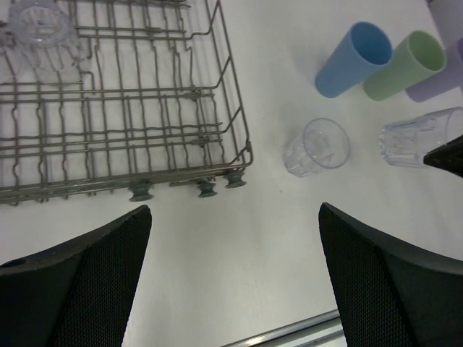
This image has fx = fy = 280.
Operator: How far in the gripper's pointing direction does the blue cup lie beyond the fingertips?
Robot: 35.2 centimeters
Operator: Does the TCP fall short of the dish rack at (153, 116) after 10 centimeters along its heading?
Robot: Yes
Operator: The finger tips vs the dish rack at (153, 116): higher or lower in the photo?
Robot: Lower
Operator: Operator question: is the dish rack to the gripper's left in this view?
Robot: Yes
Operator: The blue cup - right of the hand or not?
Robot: Yes
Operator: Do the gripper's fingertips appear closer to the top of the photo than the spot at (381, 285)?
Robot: Yes
